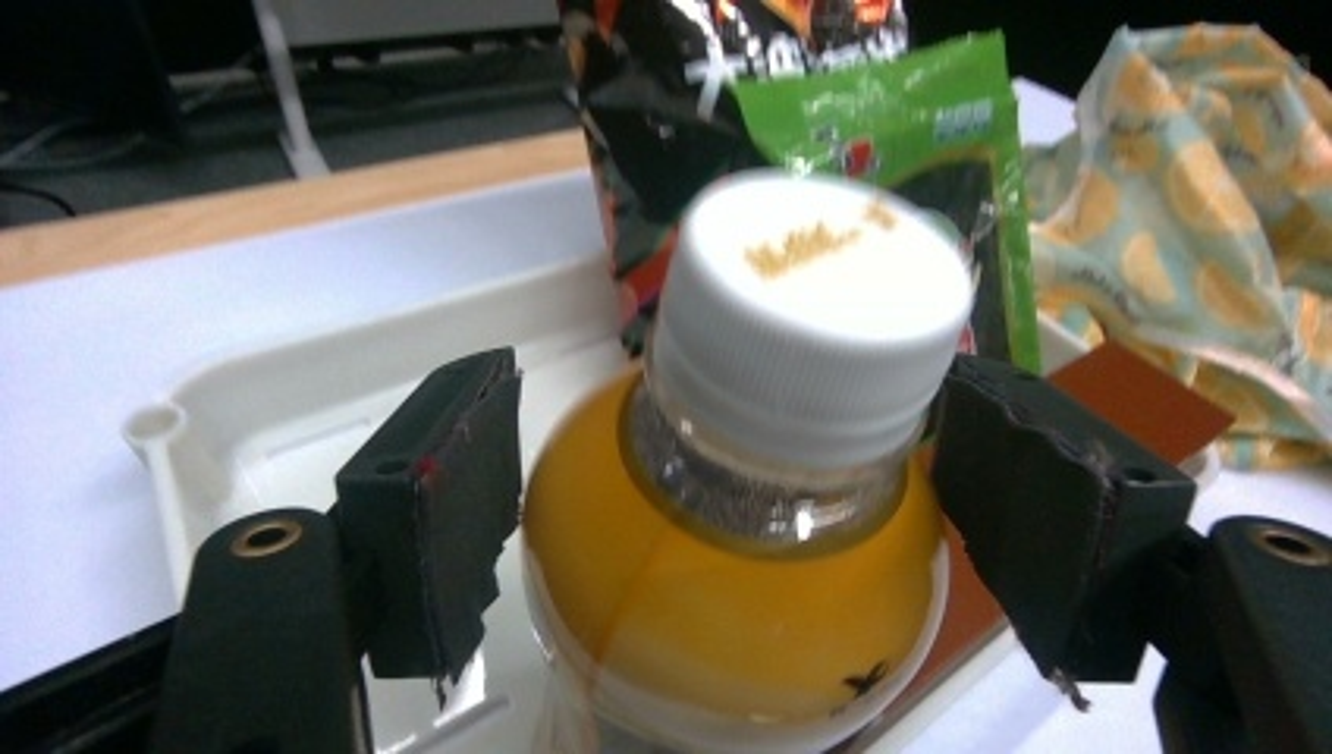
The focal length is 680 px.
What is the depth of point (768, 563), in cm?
7.6
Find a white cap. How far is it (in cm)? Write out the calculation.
Pixel: (815, 293)
Endpoints: (666, 279), (950, 360)
Apparent size = √((950 - 666)² + (360 - 279)²) = 295 px
Physical size ≈ 2.8 cm
Distance = focal length × physical size / apparent size = 680 × 2.8 / 295 = 6.5 cm
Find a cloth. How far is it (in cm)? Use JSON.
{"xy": [1182, 193], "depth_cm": 29.7}
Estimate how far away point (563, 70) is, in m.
2.077
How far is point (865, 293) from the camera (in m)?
0.063
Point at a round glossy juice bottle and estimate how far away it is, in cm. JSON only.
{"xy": [736, 554], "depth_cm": 7.6}
